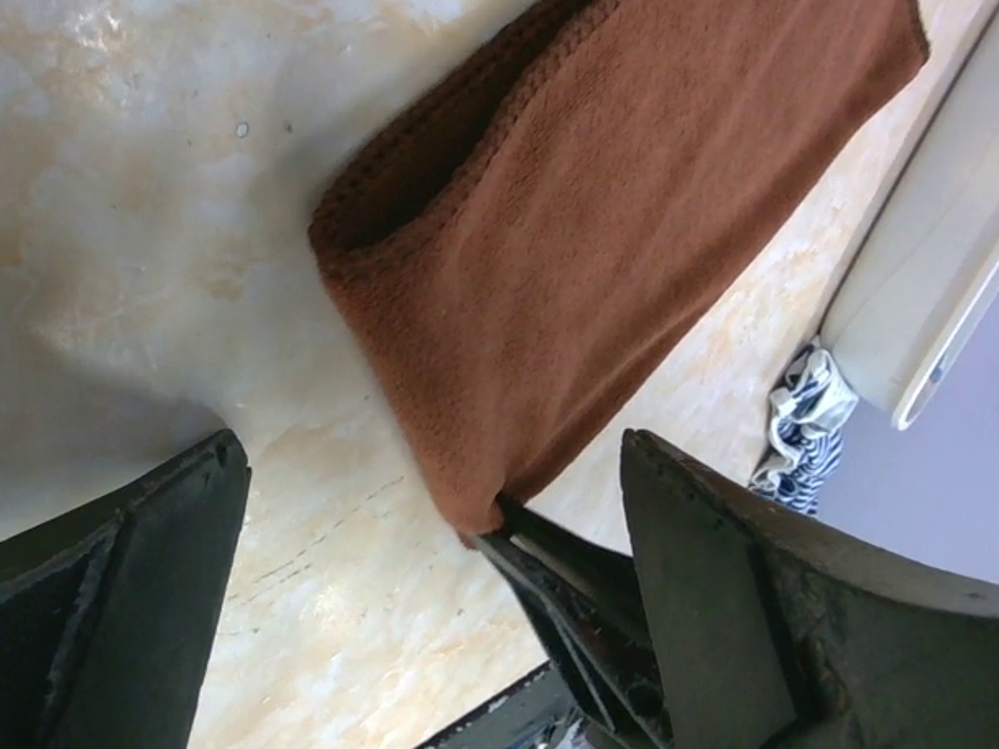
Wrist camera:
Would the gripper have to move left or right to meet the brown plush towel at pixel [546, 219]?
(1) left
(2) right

2

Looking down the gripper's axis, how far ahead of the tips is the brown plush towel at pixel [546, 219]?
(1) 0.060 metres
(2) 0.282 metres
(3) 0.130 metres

1

